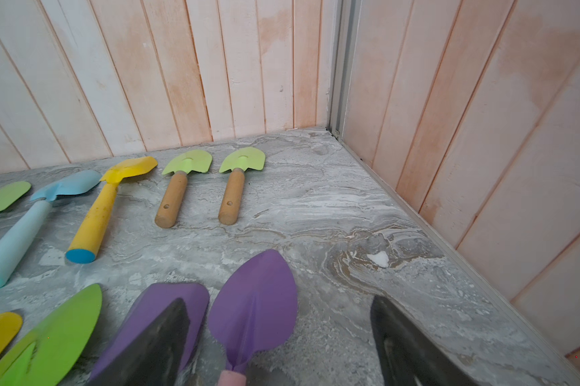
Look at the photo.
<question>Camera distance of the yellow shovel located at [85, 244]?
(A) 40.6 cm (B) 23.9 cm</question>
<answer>B</answer>
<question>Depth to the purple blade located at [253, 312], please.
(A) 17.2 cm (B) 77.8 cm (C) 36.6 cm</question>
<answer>A</answer>
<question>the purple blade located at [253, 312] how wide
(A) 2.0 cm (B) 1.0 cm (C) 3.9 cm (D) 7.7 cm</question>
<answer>D</answer>
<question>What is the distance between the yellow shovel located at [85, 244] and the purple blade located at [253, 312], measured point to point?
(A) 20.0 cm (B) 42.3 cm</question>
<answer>A</answer>
